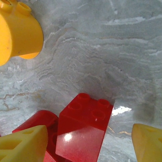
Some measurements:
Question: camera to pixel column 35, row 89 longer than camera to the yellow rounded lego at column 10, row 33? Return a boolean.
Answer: true

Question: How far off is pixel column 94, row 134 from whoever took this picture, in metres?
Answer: Looks like 0.081 m.

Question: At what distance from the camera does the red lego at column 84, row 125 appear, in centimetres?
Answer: The depth is 8.2 cm.

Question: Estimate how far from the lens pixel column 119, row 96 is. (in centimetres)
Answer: 10.1 cm from the camera.

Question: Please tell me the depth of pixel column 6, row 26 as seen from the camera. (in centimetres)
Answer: The camera is 8.0 cm from pixel column 6, row 26.

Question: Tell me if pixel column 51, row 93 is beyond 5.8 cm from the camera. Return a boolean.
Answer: true

